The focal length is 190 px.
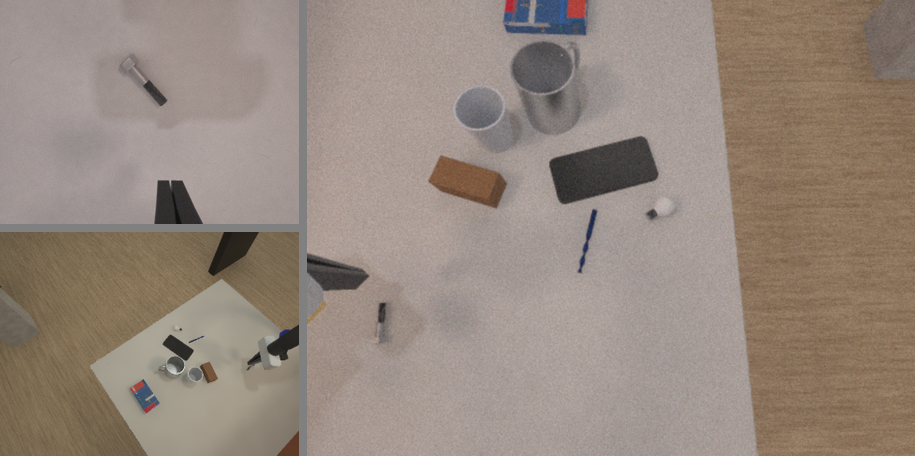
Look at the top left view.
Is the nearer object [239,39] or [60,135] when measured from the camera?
[239,39]

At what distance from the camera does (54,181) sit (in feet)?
0.72

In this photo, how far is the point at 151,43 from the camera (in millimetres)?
179

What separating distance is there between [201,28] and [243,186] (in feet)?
0.60

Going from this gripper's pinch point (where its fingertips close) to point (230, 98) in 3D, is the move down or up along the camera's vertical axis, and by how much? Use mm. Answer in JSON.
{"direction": "up", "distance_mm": 62}

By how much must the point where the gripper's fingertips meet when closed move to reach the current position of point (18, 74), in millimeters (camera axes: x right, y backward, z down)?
(-137, -76, -84)

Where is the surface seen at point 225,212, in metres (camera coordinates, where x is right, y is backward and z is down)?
(0.094, -0.236, 0.124)

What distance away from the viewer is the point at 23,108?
0.19 meters

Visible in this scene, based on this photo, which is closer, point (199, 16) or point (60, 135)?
point (199, 16)

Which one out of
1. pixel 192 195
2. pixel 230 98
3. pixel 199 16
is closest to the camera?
pixel 199 16

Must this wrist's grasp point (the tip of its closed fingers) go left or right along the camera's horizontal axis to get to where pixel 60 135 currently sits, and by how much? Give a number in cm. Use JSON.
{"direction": "left", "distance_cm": 10.5}

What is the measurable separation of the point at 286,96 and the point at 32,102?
10.19 inches

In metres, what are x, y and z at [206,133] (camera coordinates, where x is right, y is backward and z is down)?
(0.062, -0.206, 0.023)

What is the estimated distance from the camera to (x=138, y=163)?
0.21 metres

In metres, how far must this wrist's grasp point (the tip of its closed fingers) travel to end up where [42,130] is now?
0.16

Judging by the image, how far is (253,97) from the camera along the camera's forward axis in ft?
0.64

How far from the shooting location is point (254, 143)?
0.691 ft

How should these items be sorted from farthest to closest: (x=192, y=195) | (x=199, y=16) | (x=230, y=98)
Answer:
1. (x=192, y=195)
2. (x=230, y=98)
3. (x=199, y=16)

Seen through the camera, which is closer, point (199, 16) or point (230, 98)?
point (199, 16)

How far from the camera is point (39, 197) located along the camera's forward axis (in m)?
0.22

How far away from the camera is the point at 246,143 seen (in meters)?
0.21

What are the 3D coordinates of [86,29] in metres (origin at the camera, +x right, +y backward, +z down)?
(-0.057, -0.175, -0.075)

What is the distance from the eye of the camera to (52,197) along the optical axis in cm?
22.5

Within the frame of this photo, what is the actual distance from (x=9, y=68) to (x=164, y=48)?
149mm

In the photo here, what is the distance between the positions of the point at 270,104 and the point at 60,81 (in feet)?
0.70

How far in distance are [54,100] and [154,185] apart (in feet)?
0.47

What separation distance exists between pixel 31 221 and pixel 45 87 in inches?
6.68
